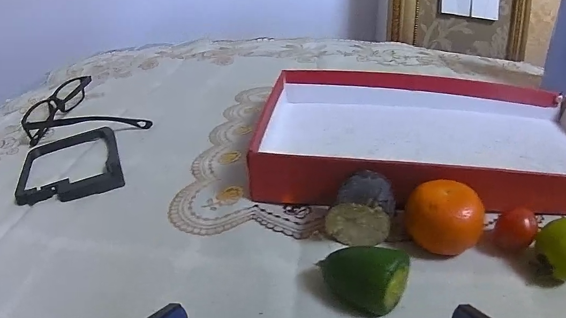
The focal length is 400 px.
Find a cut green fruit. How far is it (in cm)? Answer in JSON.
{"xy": [365, 277], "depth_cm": 16.3}
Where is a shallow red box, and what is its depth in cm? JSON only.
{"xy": [508, 141], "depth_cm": 33.3}
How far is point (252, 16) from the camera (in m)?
0.899
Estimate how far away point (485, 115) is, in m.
0.379
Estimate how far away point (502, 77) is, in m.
0.552
